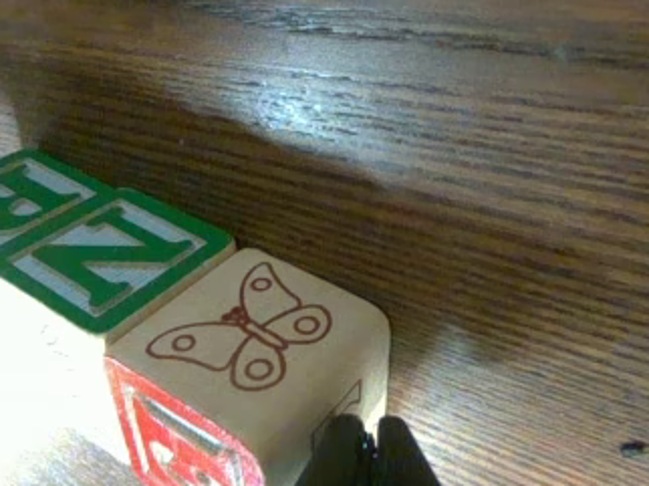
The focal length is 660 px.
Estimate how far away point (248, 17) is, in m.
0.09
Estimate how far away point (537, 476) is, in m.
0.10
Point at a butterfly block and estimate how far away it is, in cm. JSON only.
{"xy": [256, 359], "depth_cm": 9.0}
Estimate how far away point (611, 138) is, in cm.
6.9
